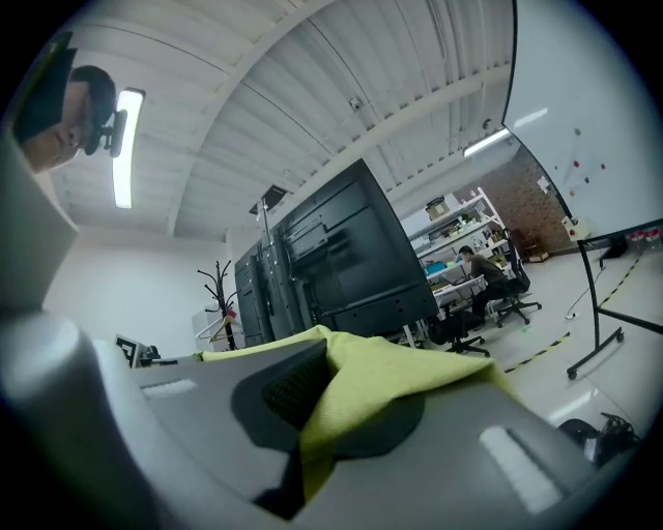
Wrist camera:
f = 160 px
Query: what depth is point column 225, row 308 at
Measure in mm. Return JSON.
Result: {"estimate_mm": 1016}
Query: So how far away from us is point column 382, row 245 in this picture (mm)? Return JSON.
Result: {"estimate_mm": 529}
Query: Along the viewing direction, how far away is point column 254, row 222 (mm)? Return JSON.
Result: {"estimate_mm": 2574}
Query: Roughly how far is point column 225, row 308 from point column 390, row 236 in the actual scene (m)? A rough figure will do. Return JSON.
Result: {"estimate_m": 1.21}
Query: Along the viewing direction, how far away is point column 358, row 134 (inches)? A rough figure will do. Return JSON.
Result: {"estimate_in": 64}
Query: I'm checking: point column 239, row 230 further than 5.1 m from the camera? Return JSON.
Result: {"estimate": false}
